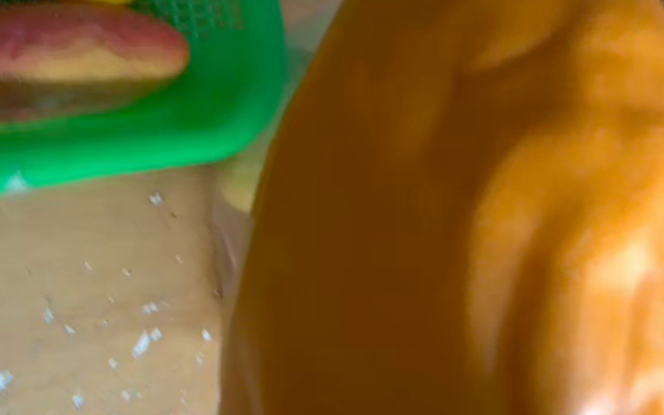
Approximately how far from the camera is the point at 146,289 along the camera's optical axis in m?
0.364

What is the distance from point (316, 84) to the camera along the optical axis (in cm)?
7.7

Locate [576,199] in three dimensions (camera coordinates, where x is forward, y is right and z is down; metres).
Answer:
(0.064, 0.030, -0.001)

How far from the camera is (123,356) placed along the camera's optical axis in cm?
35.2

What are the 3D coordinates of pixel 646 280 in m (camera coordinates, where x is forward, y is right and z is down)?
(0.066, 0.040, 0.009)

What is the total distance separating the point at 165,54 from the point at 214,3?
38mm

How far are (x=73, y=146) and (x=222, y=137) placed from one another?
0.246ft

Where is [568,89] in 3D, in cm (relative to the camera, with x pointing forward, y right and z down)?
(6.5, 3.0, -1.4)

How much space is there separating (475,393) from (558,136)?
30mm

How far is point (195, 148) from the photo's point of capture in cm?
28.2

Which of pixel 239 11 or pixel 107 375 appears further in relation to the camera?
pixel 107 375

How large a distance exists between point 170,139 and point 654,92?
23.7 centimetres

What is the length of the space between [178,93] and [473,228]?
275mm

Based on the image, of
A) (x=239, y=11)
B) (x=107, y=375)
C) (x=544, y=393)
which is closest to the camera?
(x=544, y=393)

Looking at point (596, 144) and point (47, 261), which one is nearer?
point (596, 144)

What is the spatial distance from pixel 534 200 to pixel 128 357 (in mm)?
333

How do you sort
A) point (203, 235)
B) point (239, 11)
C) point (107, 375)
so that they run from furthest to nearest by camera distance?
point (203, 235) → point (107, 375) → point (239, 11)

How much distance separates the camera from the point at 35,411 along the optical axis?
0.316 m

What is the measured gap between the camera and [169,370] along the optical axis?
37.5 centimetres

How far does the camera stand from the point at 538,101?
0.214 feet

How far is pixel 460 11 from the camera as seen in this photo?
0.069 meters

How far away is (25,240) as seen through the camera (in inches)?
12.36

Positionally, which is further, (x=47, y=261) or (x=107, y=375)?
(x=107, y=375)
